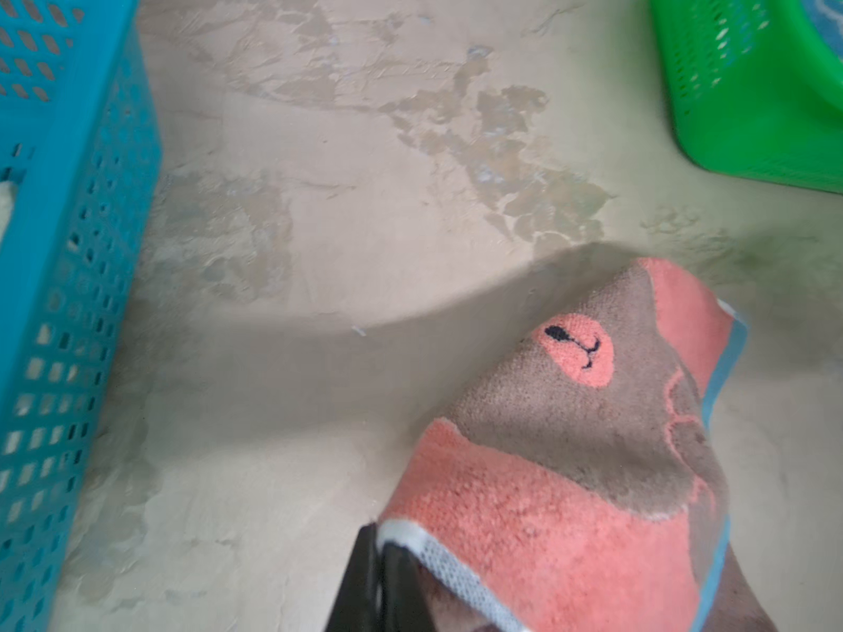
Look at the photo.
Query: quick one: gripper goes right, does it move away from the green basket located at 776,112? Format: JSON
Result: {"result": false}
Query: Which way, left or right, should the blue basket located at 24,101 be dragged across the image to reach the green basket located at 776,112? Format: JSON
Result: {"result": "right"}
